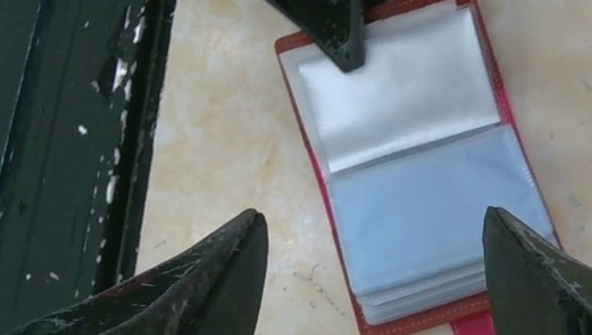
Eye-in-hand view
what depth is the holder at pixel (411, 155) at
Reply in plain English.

In camera coordinates, the holder at pixel (411, 155) has a depth of 0.269 meters.

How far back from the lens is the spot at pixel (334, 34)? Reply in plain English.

The estimated depth of the spot at pixel (334, 34) from the camera is 0.260 meters.

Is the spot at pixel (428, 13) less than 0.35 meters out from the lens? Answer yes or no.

yes

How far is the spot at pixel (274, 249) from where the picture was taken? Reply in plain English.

The spot at pixel (274, 249) appears at a camera distance of 0.290 meters.

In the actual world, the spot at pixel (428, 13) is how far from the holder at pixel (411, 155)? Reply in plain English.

As the crow flies, the spot at pixel (428, 13) to the holder at pixel (411, 155) is 0.070 meters.

